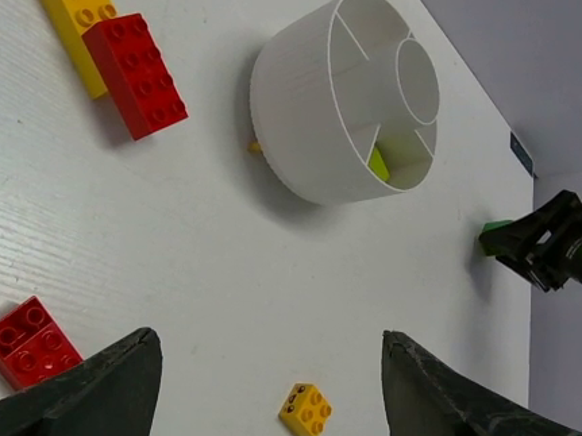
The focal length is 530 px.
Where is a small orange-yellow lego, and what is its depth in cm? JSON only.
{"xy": [305, 412], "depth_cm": 40.6}
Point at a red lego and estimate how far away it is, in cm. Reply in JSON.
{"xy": [126, 54], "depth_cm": 28.9}
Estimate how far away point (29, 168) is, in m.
0.29
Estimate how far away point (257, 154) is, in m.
0.42
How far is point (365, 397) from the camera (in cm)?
49.9
